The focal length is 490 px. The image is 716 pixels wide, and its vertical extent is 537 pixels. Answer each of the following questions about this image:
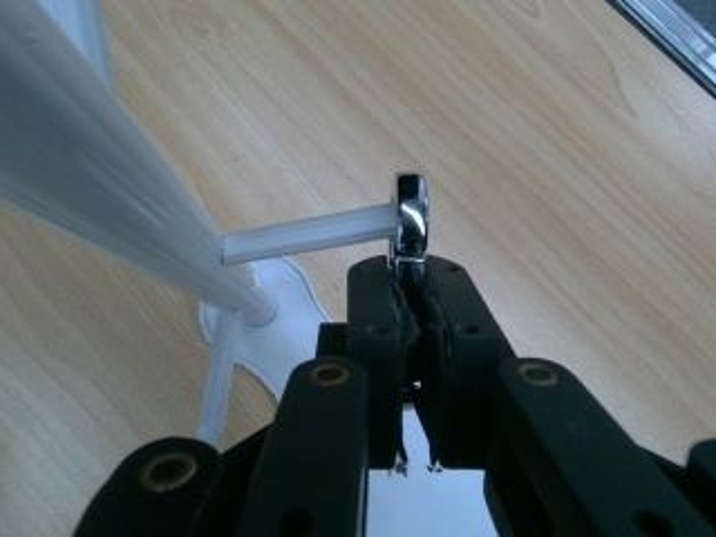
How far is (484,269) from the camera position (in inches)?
10.58

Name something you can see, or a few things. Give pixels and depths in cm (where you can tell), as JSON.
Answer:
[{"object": "thin side peg", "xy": [307, 236], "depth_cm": 9.8}, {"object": "post", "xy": [32, 146]}, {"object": "small shiny metal ring", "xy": [408, 218]}]

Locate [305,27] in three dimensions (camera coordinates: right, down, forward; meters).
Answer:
(-0.032, -0.145, 0.293)

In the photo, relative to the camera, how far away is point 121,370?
250mm

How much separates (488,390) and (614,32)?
0.311 metres

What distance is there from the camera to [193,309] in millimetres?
257

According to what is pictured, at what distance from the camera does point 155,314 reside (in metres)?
0.256

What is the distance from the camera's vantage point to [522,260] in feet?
0.887

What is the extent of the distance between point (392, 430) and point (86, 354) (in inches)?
8.94

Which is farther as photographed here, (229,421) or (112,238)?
(229,421)

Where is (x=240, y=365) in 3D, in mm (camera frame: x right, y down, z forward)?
(-61, 50, 253)

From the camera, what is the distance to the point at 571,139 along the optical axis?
11.23 inches

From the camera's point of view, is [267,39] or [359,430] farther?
[267,39]

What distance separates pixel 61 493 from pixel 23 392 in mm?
54

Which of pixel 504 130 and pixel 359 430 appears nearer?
pixel 359 430

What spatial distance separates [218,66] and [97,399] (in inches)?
7.73

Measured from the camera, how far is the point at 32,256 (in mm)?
260

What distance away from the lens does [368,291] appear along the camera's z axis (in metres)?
0.095
